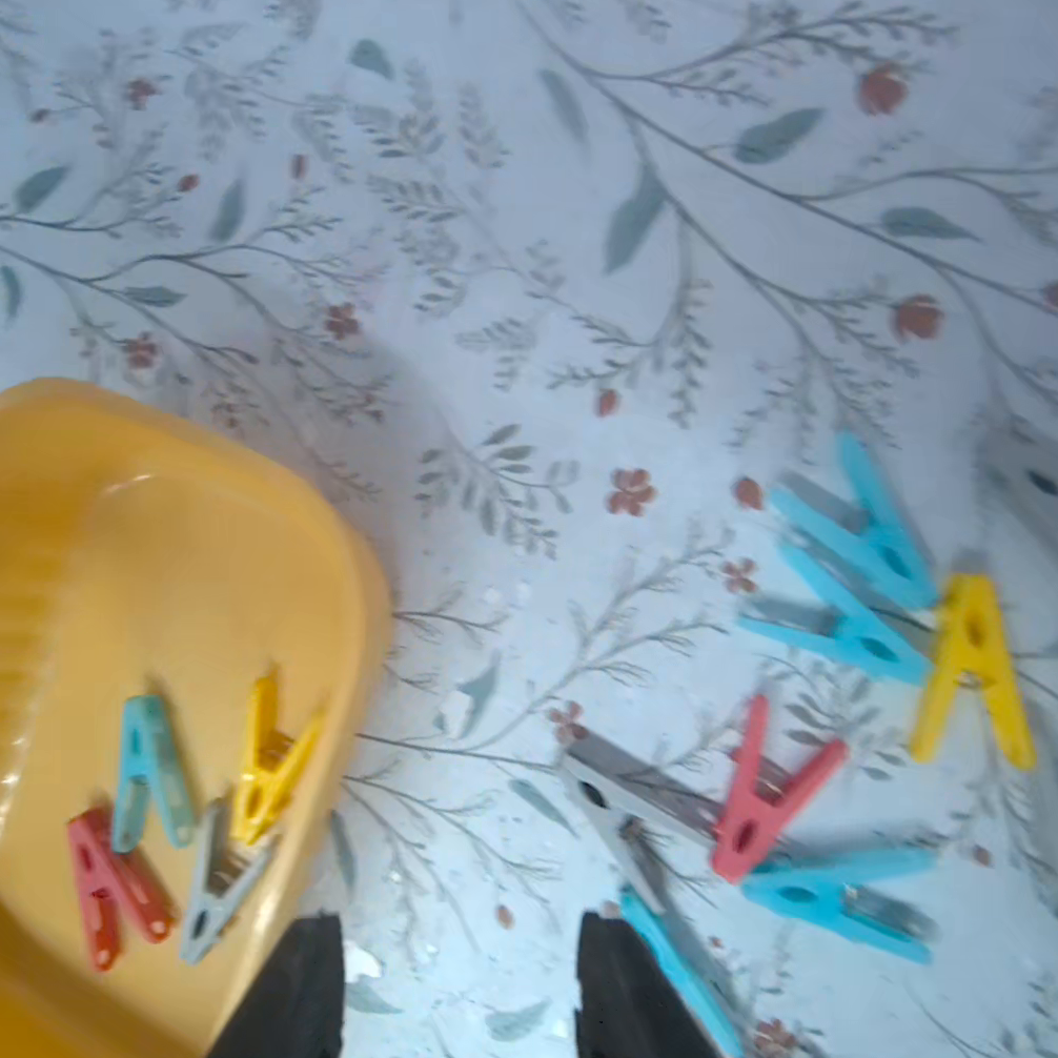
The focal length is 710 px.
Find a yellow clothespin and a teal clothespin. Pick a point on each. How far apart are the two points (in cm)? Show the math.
Yellow clothespin: at (973, 649), depth ≈ 21.6 cm
Teal clothespin: at (812, 891), depth ≈ 22.2 cm
Difference across the image ≈ 8.5 cm
Depth difference = 22.2 - 21.6 = 0.6 cm
Straight-line distance = √(difference across the image² + depth difference²) = √(8.5² + 0.6²) = 8.5 cm
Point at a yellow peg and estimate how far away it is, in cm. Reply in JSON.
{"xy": [271, 759], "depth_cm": 26.7}
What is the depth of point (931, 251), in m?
0.233
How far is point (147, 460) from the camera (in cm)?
28.5
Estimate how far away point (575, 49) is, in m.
0.263
